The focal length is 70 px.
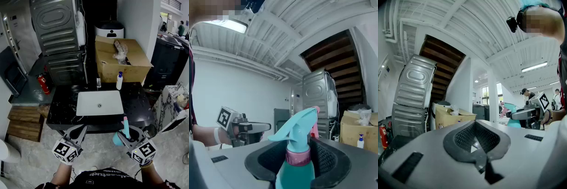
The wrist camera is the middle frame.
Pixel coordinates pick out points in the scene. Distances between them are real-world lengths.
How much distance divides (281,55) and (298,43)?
2.473 ft

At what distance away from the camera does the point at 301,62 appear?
6.071 feet

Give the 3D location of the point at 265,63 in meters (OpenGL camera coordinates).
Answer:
(-0.651, 1.061, -2.345)

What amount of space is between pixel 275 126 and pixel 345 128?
2050 mm

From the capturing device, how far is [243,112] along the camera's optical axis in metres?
1.923

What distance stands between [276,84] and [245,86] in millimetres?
1079

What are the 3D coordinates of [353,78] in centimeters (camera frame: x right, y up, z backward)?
(182.6, 49.0, -128.0)

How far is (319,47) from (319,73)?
873mm

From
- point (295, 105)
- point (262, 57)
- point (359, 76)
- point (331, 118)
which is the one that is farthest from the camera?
point (295, 105)

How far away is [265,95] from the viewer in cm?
241.2

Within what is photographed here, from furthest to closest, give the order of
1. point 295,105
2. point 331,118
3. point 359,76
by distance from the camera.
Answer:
point 295,105 → point 359,76 → point 331,118

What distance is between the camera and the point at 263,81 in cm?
245.3

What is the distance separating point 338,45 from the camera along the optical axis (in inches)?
42.67

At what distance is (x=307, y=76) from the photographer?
1276 mm

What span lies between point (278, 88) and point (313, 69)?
147.5 cm

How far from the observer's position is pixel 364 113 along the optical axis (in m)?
0.367

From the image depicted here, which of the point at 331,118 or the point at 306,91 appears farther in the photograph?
the point at 306,91

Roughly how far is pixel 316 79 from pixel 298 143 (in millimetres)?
1207

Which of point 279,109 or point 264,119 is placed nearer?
point 264,119

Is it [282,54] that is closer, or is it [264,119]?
[282,54]

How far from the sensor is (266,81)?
2535 millimetres

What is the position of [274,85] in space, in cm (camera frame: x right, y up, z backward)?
(-35.0, 34.6, -267.9)

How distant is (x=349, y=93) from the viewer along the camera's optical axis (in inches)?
63.63
